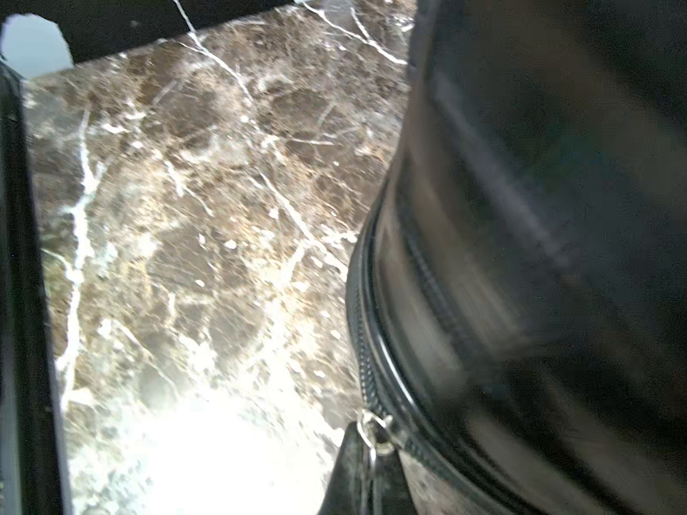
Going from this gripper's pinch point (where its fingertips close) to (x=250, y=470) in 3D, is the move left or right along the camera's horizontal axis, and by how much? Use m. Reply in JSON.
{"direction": "left", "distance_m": 0.062}

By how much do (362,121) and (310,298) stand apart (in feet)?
0.62

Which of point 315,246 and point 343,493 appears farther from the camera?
point 315,246

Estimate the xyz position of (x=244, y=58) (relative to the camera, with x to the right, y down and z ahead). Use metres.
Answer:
(-0.120, -0.227, 0.368)

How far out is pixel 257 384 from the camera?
195mm

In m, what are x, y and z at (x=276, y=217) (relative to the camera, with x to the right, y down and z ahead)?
(-0.057, -0.032, 0.256)

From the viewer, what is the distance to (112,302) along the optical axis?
0.23 m

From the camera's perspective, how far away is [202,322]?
217mm

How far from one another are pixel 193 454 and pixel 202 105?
0.31 m

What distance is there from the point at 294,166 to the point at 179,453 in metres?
0.22

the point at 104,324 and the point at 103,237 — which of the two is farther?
the point at 103,237

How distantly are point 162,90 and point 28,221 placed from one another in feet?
0.59

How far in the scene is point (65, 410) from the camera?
7.78 inches

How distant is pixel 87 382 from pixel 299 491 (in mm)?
157

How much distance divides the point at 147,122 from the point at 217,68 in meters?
0.10

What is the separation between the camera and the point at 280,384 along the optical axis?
19.4 centimetres

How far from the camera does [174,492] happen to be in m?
0.17

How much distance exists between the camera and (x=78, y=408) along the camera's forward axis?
0.647 feet

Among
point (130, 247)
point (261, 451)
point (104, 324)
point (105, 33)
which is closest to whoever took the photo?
point (261, 451)

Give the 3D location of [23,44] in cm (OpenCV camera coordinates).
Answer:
(-37.1, -23.2, 37.1)

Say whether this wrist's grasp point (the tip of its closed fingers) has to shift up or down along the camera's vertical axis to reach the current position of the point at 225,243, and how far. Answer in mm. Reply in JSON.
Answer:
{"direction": "up", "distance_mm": 63}

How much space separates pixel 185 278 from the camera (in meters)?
0.23

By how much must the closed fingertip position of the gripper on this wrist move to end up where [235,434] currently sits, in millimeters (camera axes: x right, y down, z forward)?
(-74, 50, 89)

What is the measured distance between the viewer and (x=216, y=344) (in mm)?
209

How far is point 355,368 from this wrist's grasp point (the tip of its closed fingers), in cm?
10.2

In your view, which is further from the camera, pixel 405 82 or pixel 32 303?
pixel 405 82

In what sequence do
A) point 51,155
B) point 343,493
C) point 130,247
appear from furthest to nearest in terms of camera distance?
1. point 51,155
2. point 130,247
3. point 343,493
